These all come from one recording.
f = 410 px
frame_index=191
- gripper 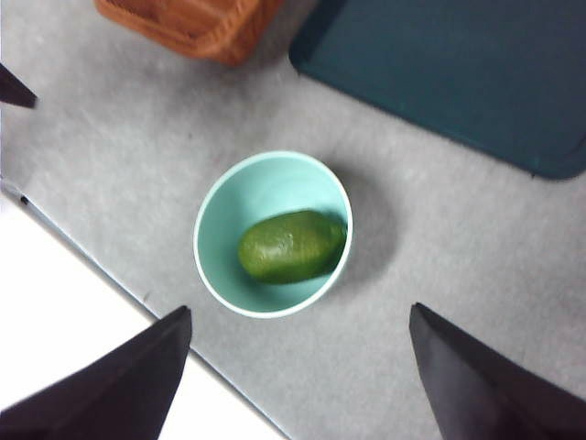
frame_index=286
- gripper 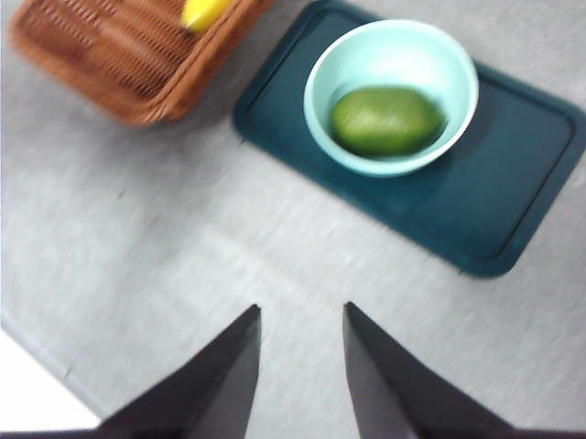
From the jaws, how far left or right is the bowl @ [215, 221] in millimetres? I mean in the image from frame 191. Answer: left 67 millimetres
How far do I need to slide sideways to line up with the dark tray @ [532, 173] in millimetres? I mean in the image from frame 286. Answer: right 181 millimetres
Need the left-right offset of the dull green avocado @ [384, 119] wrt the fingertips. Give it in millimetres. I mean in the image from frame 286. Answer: right 61 millimetres
